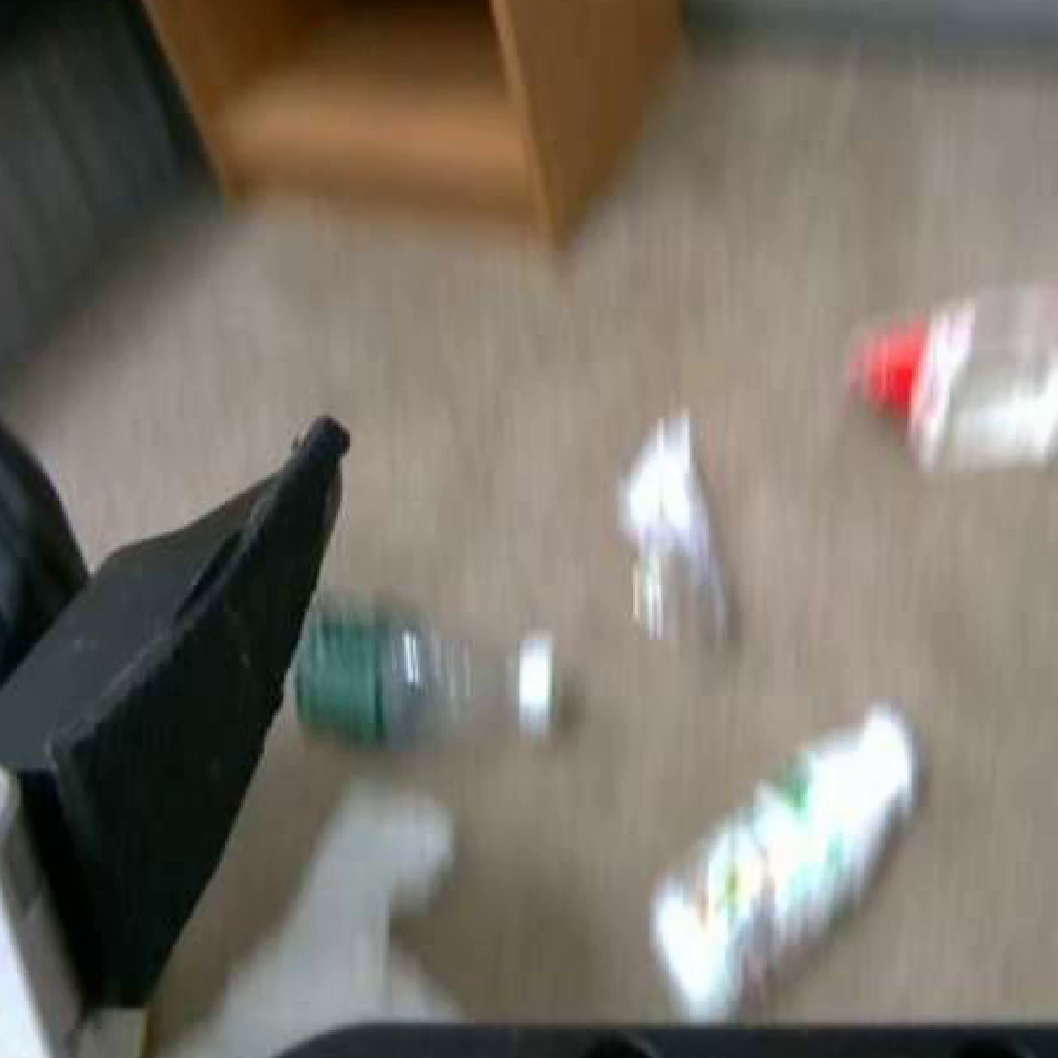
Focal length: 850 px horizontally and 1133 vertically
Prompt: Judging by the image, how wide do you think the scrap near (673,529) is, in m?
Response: Probably around 0.057 metres.

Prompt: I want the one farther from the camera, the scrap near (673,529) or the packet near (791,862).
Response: Looks like the scrap.

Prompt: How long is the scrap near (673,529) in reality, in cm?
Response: 14.6 centimetres.

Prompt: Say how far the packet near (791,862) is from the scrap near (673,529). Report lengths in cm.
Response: Just about 18.6 centimetres.

